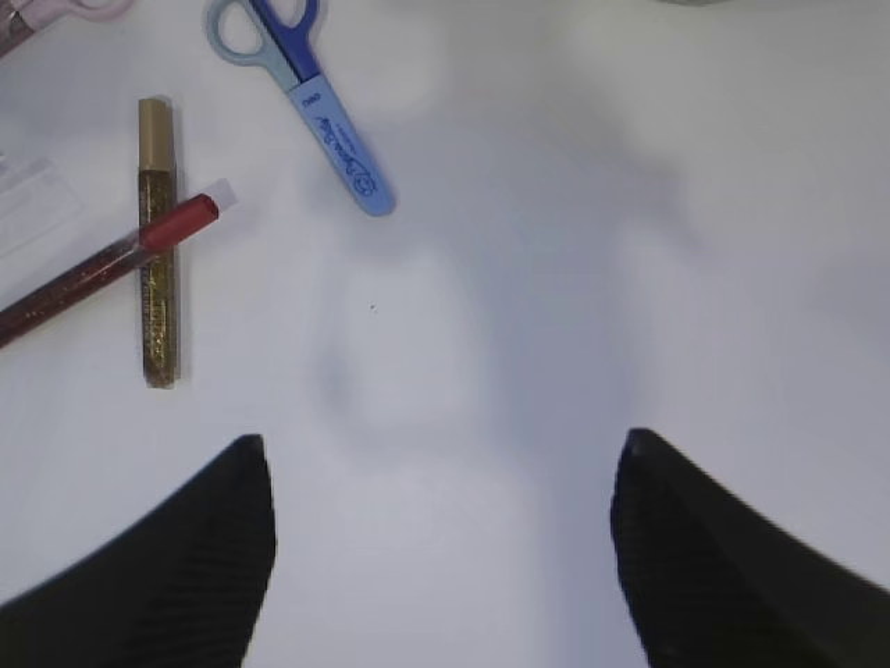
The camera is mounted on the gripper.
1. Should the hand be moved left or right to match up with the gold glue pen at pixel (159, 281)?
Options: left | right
left
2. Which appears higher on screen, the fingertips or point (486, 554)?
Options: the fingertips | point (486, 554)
the fingertips
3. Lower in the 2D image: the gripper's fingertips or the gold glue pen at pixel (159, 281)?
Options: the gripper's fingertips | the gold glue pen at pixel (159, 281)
the gripper's fingertips
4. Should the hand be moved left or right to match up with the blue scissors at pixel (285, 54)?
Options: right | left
left
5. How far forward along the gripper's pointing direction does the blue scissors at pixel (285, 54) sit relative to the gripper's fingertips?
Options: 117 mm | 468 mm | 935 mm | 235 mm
235 mm
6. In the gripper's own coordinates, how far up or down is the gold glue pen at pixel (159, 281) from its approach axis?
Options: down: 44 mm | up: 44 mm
down: 44 mm
